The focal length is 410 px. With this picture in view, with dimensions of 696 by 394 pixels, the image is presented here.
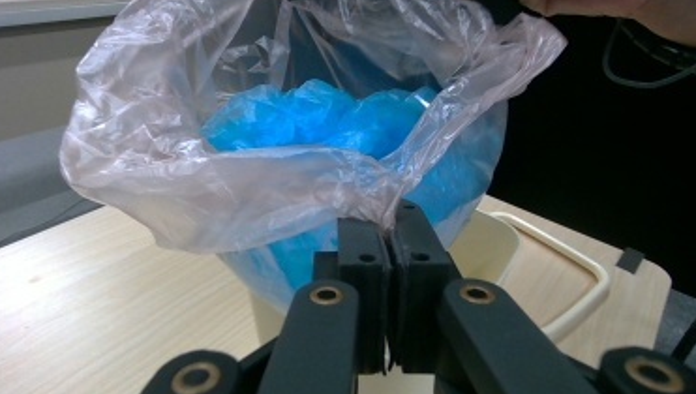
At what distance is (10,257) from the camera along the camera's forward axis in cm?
44.8

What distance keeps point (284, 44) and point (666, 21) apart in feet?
0.682

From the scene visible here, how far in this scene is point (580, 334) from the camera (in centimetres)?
40.1

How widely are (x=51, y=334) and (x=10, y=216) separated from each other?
1.549 metres

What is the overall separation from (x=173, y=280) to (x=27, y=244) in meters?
0.196

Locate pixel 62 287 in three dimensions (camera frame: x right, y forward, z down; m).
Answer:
(-0.296, 0.415, 0.094)

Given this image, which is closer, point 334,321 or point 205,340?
point 334,321

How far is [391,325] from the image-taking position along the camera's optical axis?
0.086m

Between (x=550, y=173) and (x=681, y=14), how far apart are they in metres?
0.952

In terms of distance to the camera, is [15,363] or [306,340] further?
[15,363]

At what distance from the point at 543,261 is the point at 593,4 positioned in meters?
0.340

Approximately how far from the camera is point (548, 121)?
1.038m

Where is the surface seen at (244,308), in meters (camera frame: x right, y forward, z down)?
(-0.103, 0.406, 0.112)

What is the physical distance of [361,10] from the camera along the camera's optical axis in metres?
0.216

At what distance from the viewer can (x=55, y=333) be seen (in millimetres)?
369

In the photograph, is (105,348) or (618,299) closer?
(105,348)

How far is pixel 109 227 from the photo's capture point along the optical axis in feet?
1.646

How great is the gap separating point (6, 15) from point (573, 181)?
1716 millimetres

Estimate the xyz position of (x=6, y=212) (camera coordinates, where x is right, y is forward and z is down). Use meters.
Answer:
(-1.325, 1.553, 0.062)

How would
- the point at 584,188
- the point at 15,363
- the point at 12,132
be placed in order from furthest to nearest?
the point at 12,132 → the point at 584,188 → the point at 15,363

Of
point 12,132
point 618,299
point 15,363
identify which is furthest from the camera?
point 12,132

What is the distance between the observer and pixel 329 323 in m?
0.065

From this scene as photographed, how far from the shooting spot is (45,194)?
167.7cm
